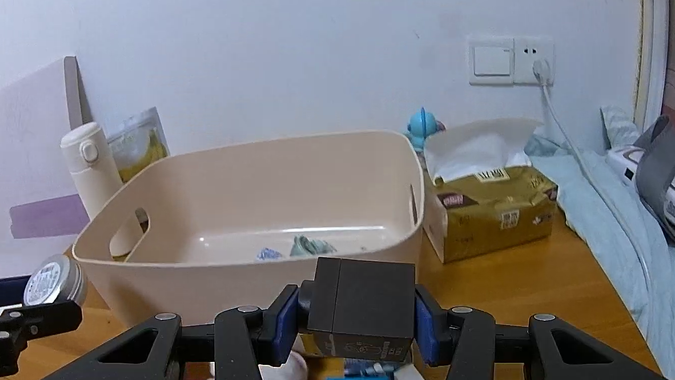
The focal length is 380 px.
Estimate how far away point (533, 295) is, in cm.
31.3
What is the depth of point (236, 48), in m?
0.60
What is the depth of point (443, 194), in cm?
35.3
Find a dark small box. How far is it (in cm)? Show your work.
Position in the image: (363, 304)
Endpoints: (310, 306), (414, 313)
Size in the image = sqrt((414 - 310)^2 + (313 - 306)^2) = 104 px
Actual size ≈ 3.5 cm
Distance from the camera = focal length * actual size / size in the image = 380 * 3.5 / 104 = 12.8 cm
